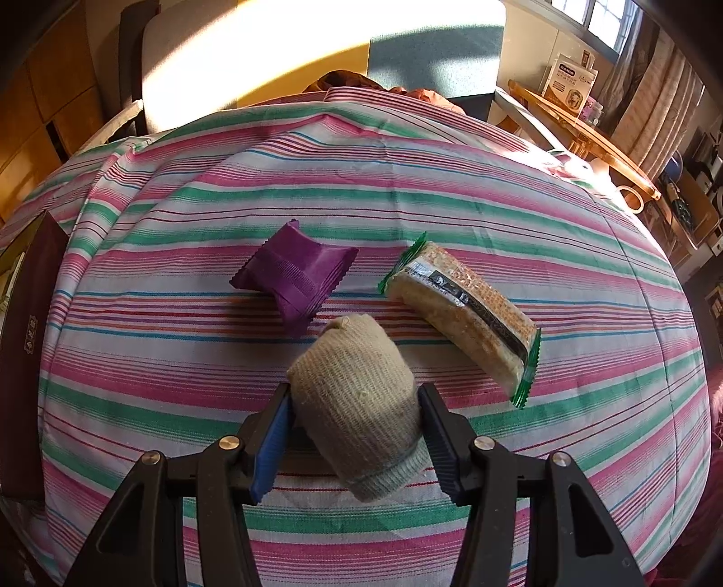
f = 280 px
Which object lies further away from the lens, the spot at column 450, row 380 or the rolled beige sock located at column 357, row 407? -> The spot at column 450, row 380
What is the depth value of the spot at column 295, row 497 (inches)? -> 4.4 in
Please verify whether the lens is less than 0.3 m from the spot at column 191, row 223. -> Yes
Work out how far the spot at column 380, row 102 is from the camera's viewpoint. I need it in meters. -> 0.262 m
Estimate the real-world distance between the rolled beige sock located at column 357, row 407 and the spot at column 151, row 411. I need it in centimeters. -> 12.0 cm
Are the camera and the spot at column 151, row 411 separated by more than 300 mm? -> No
